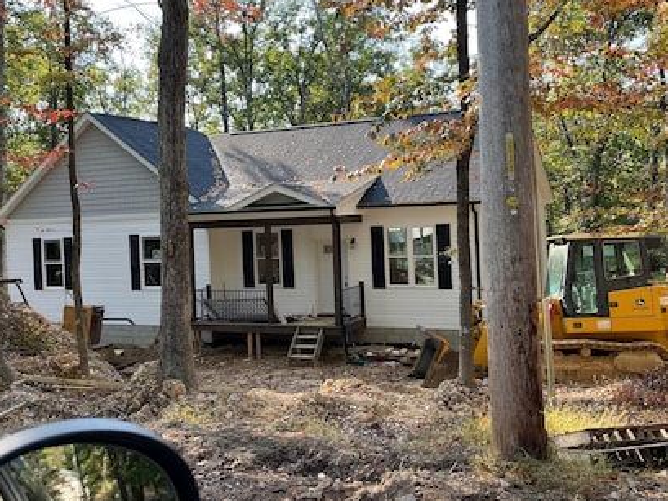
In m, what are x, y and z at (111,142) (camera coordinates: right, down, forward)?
(-6.12, -2.97, 20.33)

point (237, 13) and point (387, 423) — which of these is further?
point (237, 13)

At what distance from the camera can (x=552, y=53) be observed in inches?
426

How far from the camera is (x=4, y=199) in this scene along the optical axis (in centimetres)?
2664

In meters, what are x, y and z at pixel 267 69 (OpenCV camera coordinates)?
(-3.38, -9.13, 37.37)

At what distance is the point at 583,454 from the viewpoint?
6285 millimetres

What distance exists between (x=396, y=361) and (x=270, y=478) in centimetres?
1043

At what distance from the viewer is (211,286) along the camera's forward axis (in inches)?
766

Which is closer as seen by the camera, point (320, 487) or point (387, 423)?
point (320, 487)

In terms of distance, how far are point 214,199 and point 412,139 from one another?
31.0ft

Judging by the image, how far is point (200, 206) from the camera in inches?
740

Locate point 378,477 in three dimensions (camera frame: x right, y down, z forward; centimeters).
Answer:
(34, 179, 596)

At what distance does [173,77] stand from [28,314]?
22.8ft

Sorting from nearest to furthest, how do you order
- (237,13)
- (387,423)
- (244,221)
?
(387,423) < (237,13) < (244,221)

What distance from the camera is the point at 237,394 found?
34.2 feet

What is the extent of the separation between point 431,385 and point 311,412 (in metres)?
4.58

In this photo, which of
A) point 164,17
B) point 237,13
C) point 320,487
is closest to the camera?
point 320,487

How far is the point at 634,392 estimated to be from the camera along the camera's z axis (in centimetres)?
1112

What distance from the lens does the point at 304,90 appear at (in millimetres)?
37683

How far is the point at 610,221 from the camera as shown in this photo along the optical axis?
24.2m

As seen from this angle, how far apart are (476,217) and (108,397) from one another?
30.5 feet

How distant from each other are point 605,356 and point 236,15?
9.50m
